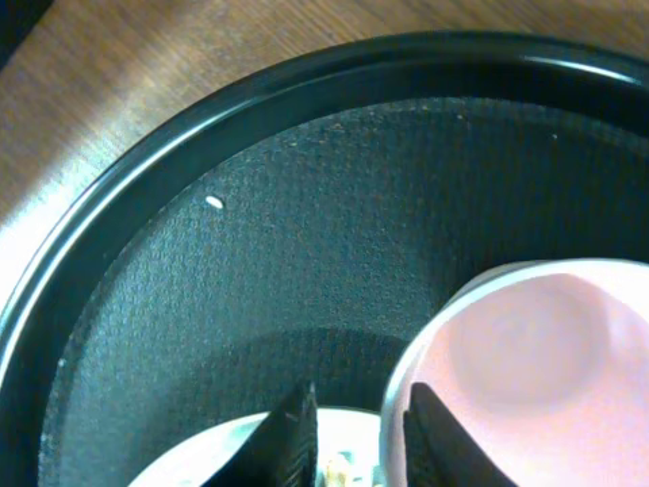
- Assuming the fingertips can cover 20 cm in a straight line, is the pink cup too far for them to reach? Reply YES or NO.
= NO
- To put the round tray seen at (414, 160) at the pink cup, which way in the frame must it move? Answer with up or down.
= down
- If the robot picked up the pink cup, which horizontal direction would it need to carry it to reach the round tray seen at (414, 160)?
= left
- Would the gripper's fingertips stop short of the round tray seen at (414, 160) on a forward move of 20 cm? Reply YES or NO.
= NO
